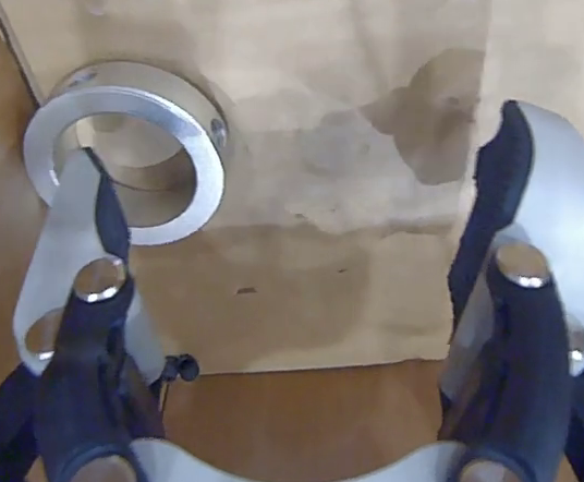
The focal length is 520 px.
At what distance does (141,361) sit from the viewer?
9.1 centimetres

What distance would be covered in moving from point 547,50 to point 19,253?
0.14 metres

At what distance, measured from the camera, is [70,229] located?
0.334ft

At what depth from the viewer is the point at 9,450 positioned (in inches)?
3.38

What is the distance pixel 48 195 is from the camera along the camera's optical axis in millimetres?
136

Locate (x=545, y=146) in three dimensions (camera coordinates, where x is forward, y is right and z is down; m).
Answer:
(0.091, 0.046, -0.017)

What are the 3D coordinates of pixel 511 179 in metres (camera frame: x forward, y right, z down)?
(0.089, 0.038, -0.011)

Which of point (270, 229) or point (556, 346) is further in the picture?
point (270, 229)

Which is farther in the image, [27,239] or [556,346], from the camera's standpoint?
[27,239]

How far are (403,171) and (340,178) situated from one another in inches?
0.69

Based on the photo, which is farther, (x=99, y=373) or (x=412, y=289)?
(x=412, y=289)

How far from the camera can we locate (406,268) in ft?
0.56

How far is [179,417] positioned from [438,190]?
13.3 centimetres

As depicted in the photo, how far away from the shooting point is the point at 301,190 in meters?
0.15

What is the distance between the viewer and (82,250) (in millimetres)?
98

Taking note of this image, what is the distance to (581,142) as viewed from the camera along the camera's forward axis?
9.4cm

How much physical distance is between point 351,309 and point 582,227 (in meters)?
0.11
